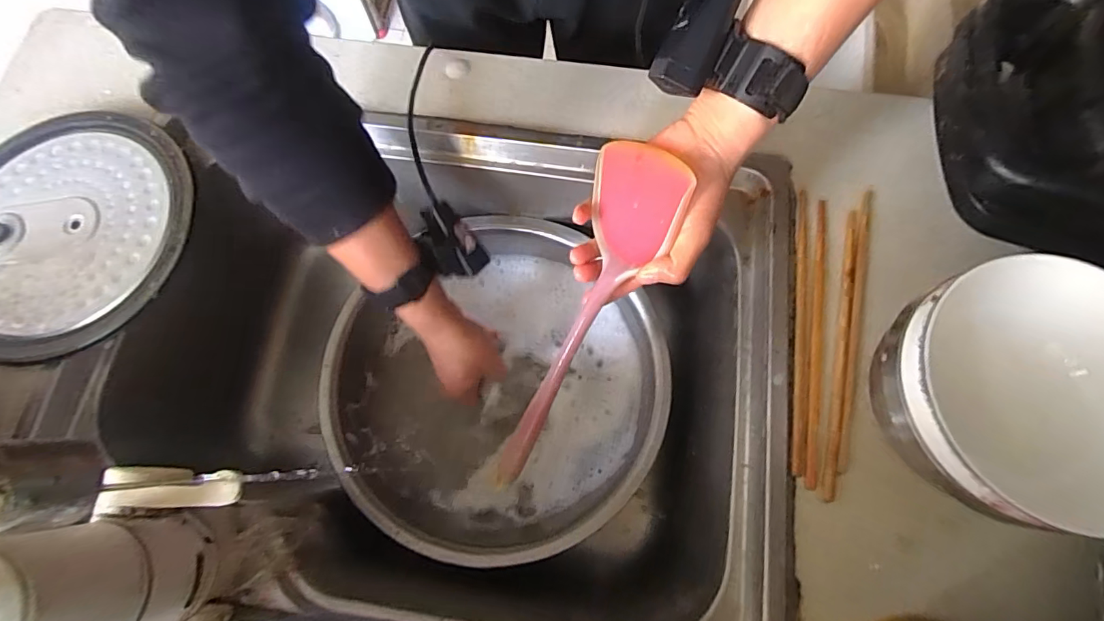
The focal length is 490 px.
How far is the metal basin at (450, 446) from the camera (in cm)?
51.7
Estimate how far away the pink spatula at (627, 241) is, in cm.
39.8
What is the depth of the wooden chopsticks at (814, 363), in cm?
38.6
